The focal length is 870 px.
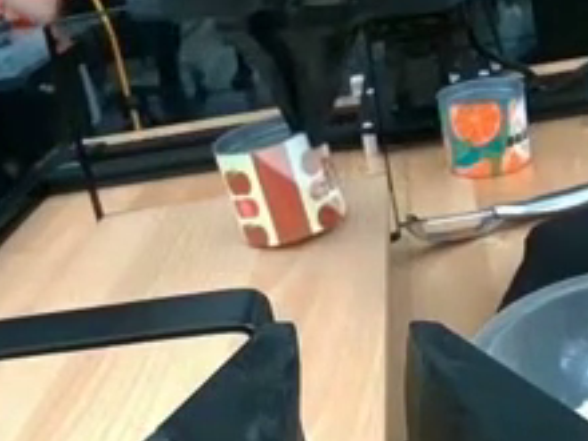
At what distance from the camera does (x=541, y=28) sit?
103.9cm

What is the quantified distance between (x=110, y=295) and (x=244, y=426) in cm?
41.4

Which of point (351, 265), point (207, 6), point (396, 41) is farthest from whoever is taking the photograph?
point (396, 41)

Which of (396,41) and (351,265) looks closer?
(351,265)

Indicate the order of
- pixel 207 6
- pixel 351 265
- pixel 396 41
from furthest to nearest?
pixel 396 41, pixel 351 265, pixel 207 6

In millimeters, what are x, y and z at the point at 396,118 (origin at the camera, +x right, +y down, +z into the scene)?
(89, -88, 754)

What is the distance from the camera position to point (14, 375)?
0.416m

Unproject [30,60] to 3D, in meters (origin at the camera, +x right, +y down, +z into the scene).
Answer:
(-0.672, -0.409, 2.177)

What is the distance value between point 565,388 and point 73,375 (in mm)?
218

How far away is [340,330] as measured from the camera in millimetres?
394

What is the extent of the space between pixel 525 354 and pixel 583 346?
3.1cm

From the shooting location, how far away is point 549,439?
0.075m

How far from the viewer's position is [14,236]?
726 mm

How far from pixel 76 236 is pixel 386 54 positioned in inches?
11.80

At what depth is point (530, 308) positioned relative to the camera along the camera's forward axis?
1.155 feet

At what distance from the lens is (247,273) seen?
467mm

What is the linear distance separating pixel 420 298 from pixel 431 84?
28.6 centimetres

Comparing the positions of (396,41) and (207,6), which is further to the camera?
(396,41)

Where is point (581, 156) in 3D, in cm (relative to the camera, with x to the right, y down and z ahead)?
(21.4, -4.8, 65.2)

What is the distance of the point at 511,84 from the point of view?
2.097 ft

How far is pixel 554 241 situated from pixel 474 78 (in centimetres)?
27.1

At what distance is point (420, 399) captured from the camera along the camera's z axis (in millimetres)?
94
